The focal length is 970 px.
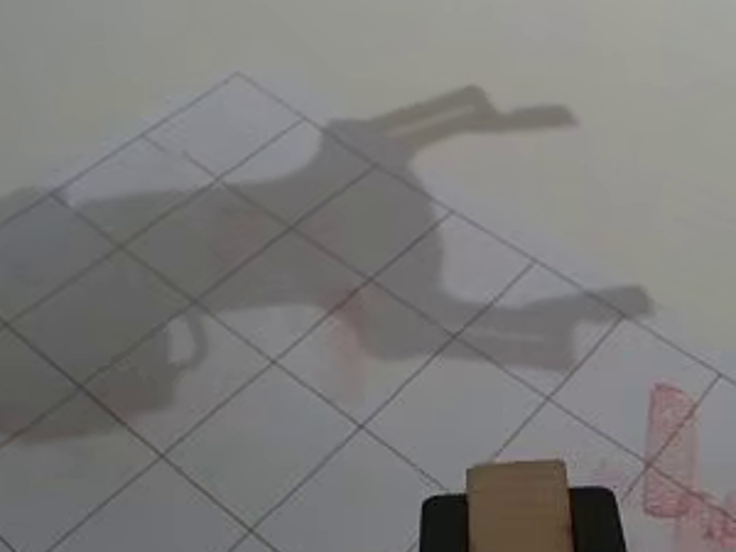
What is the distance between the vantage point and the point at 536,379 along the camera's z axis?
0.865 feet

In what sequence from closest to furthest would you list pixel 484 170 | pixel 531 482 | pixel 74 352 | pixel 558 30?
pixel 531 482 < pixel 74 352 < pixel 484 170 < pixel 558 30

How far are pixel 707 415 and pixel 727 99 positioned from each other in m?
0.137

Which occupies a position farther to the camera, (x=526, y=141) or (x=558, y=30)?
(x=558, y=30)

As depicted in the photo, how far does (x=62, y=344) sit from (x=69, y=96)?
0.361ft

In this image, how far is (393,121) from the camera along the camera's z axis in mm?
336

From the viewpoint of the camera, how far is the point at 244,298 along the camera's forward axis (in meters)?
0.289

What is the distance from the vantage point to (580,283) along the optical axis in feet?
0.936

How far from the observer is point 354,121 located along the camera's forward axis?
0.337 metres

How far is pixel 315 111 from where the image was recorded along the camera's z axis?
13.39 inches

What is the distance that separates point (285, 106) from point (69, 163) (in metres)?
0.073

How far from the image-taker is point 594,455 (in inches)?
9.75

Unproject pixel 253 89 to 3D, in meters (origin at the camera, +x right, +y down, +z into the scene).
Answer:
(-0.039, -0.066, 0.350)

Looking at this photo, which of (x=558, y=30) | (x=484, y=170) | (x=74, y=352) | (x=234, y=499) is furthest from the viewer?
(x=558, y=30)

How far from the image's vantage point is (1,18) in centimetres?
38.7

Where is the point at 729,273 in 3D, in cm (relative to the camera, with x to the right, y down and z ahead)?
(11.1, -0.1, 28.5)

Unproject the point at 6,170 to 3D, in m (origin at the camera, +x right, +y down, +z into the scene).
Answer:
(-0.117, -0.034, 0.331)

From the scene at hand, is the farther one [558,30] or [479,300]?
[558,30]

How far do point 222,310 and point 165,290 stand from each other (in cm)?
1.9

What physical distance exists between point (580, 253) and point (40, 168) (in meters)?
0.178

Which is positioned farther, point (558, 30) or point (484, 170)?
point (558, 30)

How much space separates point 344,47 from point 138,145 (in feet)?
0.277

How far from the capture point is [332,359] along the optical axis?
27.2 centimetres
